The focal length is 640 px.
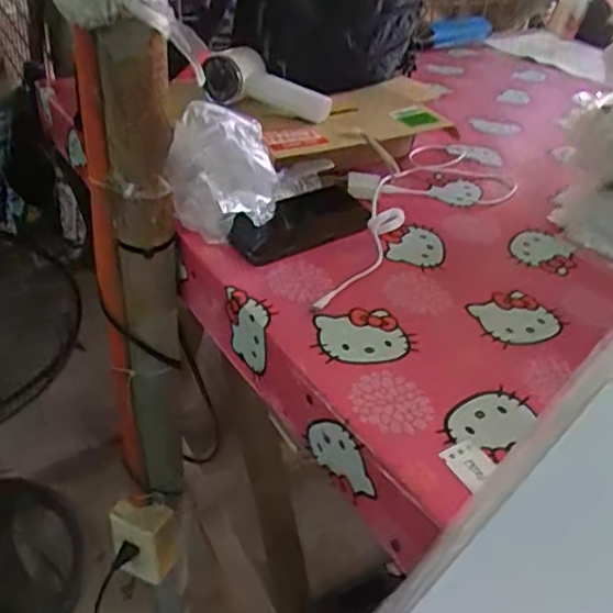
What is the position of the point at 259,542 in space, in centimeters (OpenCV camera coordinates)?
(-8.8, 44.5, 120.7)

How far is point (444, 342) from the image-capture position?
0.563m

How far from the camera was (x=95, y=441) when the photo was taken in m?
1.487

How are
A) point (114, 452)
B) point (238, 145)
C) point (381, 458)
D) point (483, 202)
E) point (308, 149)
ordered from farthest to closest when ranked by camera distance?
point (114, 452)
point (483, 202)
point (308, 149)
point (238, 145)
point (381, 458)

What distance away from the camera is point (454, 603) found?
364 mm

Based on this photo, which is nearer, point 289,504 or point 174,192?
point 174,192

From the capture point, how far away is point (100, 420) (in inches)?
57.08

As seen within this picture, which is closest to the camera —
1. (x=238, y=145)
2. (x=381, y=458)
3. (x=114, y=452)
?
(x=381, y=458)

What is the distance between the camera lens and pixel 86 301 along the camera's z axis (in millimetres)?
1219

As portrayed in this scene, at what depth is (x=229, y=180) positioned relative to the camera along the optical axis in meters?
0.653

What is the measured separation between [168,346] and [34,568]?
0.809 m

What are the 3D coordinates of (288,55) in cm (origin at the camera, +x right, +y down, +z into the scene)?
(-2.2, -30.9, 78.7)

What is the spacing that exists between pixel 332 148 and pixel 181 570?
2.417 feet

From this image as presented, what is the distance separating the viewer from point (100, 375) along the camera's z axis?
1336 millimetres

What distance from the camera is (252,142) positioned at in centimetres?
64.5

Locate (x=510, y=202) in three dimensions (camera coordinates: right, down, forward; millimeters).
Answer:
(251, -128, 789)

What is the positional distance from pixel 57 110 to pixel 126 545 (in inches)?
27.97

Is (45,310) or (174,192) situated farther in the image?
(45,310)

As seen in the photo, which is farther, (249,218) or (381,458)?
(249,218)

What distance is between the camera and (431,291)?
0.623m

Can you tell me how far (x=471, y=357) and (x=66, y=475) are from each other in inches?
49.25

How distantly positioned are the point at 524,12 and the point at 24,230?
1.304 meters

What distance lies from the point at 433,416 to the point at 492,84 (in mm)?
961
